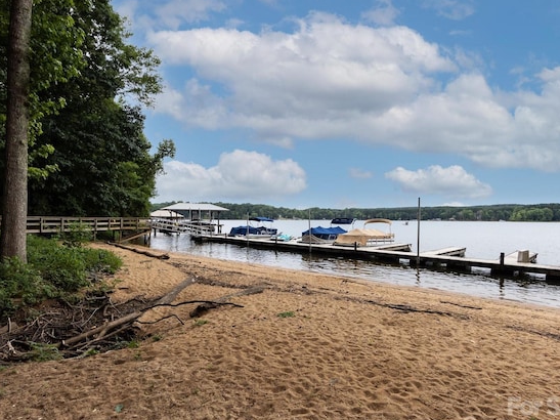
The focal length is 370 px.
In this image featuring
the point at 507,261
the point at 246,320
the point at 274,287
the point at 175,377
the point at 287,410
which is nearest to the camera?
the point at 287,410

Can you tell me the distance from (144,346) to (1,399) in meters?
1.80

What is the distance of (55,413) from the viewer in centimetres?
343

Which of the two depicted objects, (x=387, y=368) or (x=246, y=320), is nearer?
(x=387, y=368)

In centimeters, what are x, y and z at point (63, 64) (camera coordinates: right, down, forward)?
(-547, -369, 943)

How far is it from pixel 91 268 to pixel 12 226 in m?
3.08

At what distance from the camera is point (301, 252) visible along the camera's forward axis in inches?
1204

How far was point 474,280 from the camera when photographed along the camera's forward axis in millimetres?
18616

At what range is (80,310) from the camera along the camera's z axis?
717 cm

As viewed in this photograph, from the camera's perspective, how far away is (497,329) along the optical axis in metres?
6.83

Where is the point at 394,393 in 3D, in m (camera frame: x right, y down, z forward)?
(1.19, 1.91, 3.80)

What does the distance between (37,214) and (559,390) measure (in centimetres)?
2488

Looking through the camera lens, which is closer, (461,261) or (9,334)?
(9,334)

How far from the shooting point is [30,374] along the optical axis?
4.27m

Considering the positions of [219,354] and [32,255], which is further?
[32,255]

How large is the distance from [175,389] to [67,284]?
18.4 ft

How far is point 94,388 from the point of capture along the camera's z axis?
153 inches

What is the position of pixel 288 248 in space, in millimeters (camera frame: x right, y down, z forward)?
(735, 3391, 32419)

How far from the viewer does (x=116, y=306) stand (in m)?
7.96

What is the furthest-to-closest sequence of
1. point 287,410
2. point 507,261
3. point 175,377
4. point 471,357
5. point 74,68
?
point 507,261 > point 74,68 > point 471,357 > point 175,377 > point 287,410

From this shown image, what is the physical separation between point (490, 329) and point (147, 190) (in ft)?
104

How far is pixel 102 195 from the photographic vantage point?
23.9 metres

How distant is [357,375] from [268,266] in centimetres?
1658
